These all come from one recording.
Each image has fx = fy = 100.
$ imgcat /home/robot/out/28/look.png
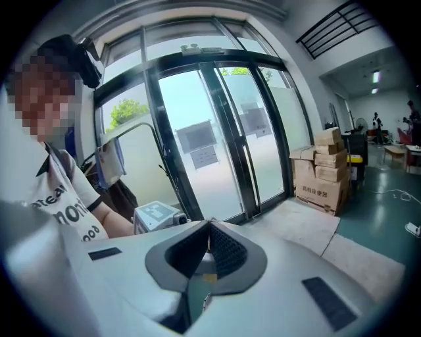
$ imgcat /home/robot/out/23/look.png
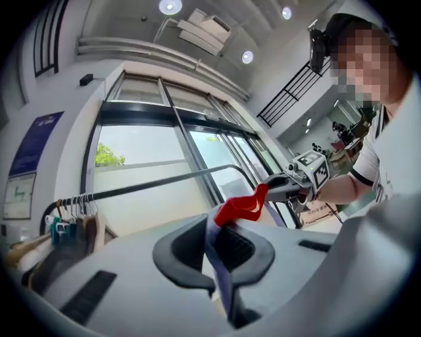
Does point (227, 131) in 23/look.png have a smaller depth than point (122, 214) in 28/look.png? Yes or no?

no

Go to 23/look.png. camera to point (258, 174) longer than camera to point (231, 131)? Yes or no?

no

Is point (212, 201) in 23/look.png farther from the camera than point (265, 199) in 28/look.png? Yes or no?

no

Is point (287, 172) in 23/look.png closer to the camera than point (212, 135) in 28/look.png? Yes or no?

yes

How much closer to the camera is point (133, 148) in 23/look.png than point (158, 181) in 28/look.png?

40.6 cm

